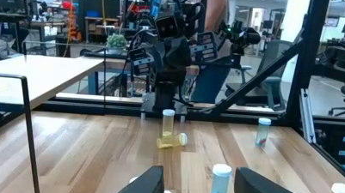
Query: Horizontally speaking, is the blue bottle at (220, 186) right of the tool tip? (yes/no)
Result: Yes
Query: Measured only along the gripper's pointing direction, how far away from the fingertips is the blue bottle at (220, 186)?
Result: The along-axis distance from the fingertips to the blue bottle at (220, 186) works out to 24.7 cm.
Query: What's the vertical misalignment between the gripper heading and the blue bottle at (220, 186), seen in the wrist cam?
Result: Measured in the wrist cam image, the blue bottle at (220, 186)'s vertical distance from the end effector's aim line is 15.1 cm down.
